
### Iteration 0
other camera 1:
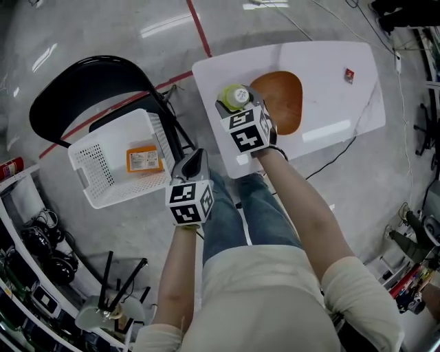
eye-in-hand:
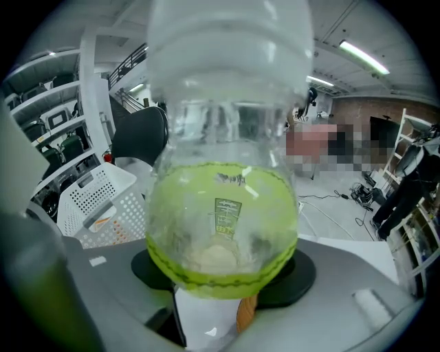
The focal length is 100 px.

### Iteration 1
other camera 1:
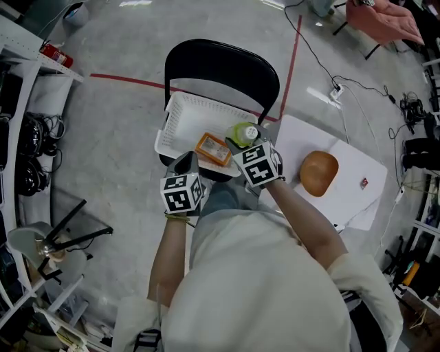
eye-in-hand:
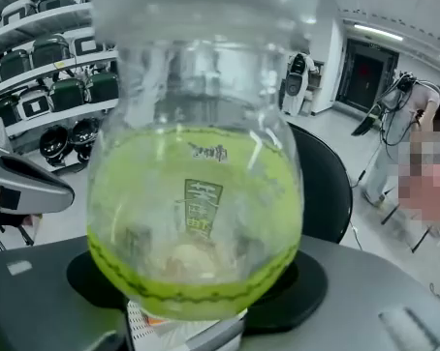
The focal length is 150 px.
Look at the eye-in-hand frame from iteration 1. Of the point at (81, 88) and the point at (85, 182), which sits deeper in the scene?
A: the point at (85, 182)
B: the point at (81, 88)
A

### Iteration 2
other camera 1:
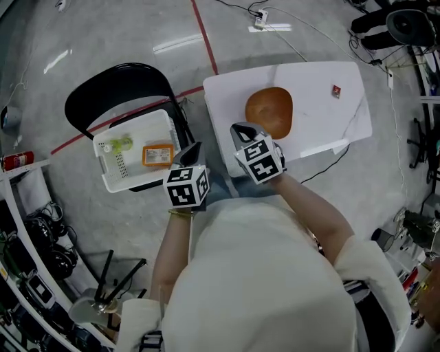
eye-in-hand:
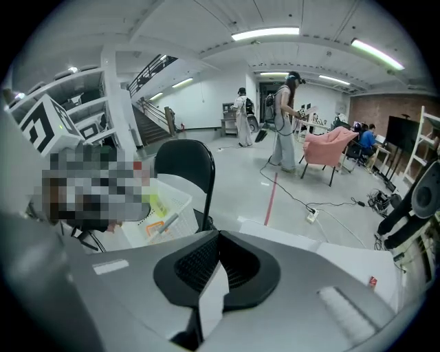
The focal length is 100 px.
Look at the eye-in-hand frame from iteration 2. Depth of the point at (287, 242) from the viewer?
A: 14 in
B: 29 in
A
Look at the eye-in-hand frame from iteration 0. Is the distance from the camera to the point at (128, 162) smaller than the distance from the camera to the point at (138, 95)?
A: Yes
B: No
A
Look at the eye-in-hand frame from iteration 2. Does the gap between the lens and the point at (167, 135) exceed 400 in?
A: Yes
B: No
B
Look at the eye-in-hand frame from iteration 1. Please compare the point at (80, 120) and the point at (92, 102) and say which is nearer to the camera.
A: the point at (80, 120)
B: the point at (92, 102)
B
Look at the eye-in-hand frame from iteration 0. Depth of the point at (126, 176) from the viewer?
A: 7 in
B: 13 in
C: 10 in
C
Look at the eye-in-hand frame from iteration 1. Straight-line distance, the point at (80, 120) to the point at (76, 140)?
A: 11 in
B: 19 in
A
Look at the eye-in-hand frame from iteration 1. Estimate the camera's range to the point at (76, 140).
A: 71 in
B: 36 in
B
